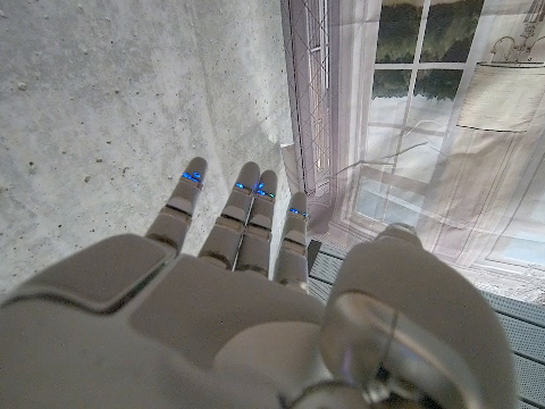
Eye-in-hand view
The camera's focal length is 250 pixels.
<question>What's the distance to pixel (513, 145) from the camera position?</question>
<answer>Roughly 472 mm.</answer>
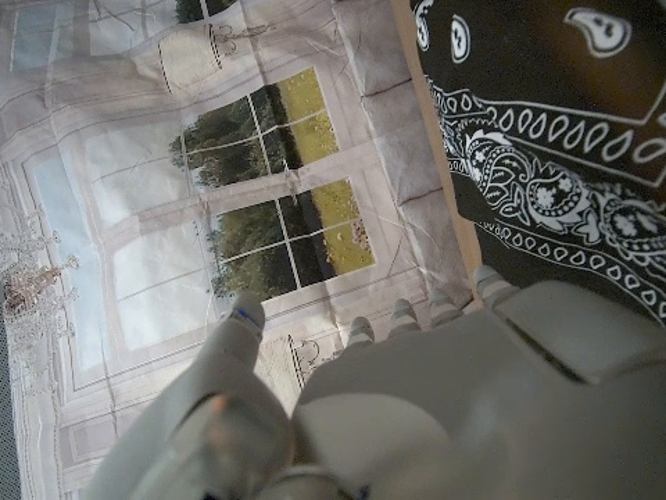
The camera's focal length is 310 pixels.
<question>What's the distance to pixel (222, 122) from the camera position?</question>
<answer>Roughly 574 mm.</answer>
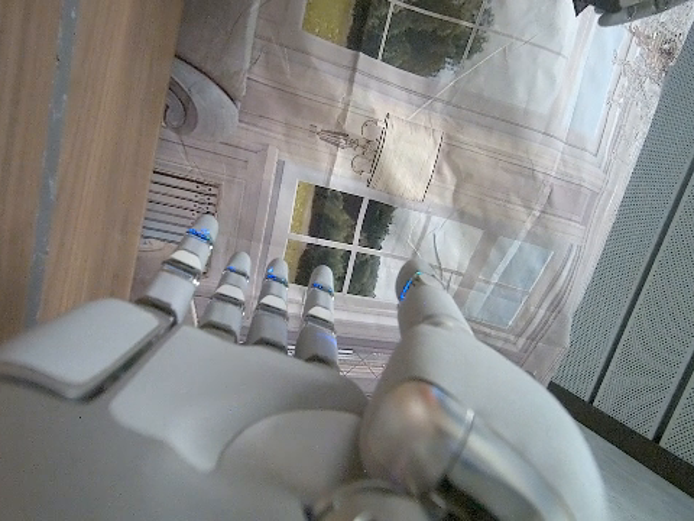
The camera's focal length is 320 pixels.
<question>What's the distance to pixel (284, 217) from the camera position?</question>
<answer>Roughly 530 mm.</answer>
